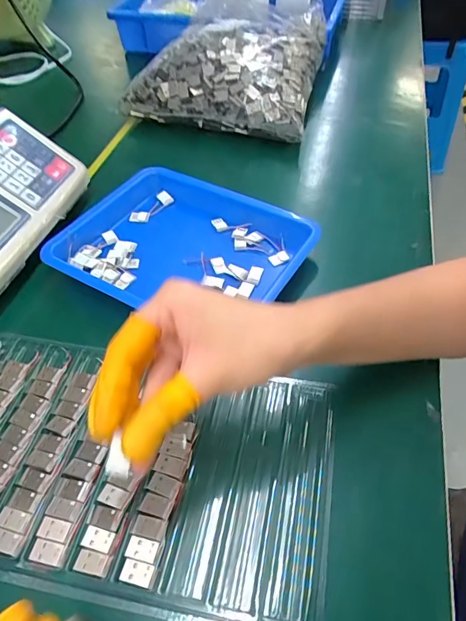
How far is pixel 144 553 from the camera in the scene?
25.3cm

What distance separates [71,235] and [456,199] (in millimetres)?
2069

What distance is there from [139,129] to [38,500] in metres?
0.470

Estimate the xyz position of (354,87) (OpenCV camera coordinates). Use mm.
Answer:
(191, -351, 681)

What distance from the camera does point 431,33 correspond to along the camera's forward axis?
4.707 feet

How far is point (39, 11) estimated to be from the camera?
27.29 inches

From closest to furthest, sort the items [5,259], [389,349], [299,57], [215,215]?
1. [389,349]
2. [5,259]
3. [215,215]
4. [299,57]

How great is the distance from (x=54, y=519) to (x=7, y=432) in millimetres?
74

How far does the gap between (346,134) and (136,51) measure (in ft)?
1.256

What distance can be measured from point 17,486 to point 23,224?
231mm

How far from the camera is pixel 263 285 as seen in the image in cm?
39.0

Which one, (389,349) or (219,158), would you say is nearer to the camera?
(389,349)

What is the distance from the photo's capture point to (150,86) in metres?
0.542

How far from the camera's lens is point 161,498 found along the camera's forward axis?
0.893 feet

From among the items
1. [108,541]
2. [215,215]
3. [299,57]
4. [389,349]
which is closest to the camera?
[108,541]

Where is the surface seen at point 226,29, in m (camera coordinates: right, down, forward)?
(-0.008, -0.345, 0.537)

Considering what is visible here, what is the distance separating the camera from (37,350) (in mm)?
348

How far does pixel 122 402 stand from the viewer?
213 millimetres

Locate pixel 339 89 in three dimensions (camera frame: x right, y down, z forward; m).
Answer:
(0.158, -0.327, 0.640)

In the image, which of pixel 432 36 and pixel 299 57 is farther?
pixel 432 36

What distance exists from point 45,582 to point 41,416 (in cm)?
10.6

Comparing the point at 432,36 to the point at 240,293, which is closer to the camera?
the point at 240,293

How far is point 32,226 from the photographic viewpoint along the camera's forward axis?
0.403 m
